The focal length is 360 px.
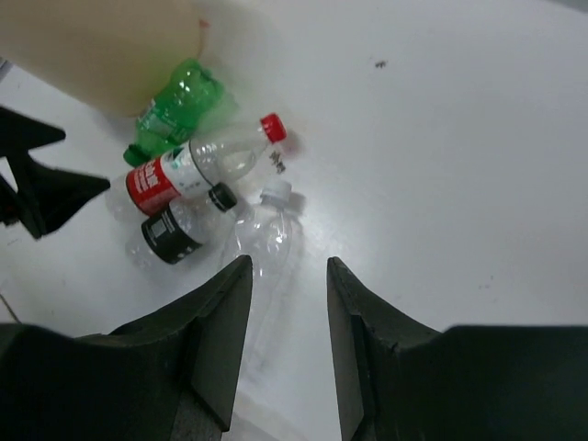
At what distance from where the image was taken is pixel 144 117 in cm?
43.7

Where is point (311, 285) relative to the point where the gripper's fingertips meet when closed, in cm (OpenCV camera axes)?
(1.6, 5.4, 24.1)

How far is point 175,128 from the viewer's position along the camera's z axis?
0.445 m

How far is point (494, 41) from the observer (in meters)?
0.394

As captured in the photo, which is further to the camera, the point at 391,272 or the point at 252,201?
the point at 252,201

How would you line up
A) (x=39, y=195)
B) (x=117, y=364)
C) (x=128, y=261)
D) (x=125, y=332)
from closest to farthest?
1. (x=117, y=364)
2. (x=125, y=332)
3. (x=39, y=195)
4. (x=128, y=261)

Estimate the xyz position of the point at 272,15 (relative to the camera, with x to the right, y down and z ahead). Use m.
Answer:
(-0.041, -0.278, 0.491)

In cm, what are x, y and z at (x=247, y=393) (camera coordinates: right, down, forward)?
(-5.8, 18.7, 38.2)

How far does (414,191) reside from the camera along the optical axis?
1.253 ft

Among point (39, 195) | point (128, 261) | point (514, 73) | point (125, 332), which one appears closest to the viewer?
point (125, 332)

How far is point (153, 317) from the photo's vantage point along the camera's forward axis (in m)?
0.086

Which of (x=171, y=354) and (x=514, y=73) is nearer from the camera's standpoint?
(x=171, y=354)

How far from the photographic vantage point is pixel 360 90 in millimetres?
427

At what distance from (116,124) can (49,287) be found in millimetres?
248

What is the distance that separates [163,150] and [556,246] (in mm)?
452

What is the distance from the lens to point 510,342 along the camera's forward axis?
0.033 metres

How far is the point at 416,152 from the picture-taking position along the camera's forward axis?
0.390m

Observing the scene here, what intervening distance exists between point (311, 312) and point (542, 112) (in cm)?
31.4

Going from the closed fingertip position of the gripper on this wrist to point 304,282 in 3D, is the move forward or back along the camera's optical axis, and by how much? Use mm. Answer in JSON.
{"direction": "forward", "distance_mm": 243}

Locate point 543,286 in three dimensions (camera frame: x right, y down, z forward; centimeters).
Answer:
(22.2, 6.3, 32.9)

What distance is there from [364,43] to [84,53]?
1.035 ft

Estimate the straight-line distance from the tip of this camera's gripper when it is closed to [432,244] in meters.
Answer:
0.256

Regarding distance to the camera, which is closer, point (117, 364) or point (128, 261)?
point (117, 364)

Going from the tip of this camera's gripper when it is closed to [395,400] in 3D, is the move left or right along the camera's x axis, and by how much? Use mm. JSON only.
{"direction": "right", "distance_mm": 19}

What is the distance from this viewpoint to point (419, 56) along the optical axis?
0.416m

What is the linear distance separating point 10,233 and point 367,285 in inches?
21.12

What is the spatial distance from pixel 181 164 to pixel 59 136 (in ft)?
0.437
